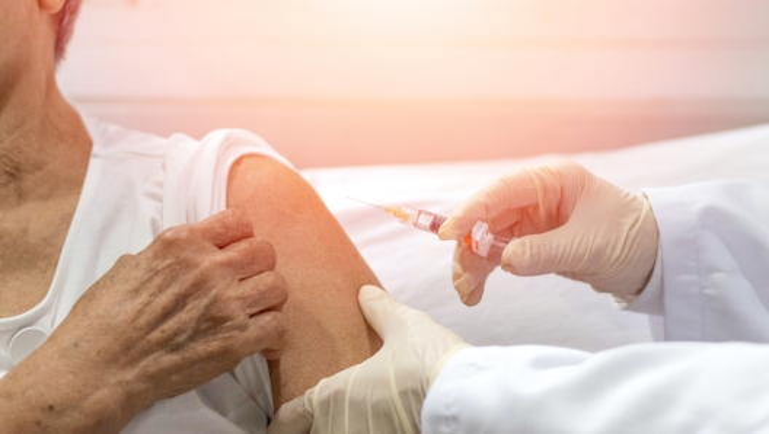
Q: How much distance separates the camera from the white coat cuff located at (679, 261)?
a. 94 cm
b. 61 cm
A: b. 61 cm
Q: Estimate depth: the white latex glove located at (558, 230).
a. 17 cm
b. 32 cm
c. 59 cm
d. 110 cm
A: c. 59 cm
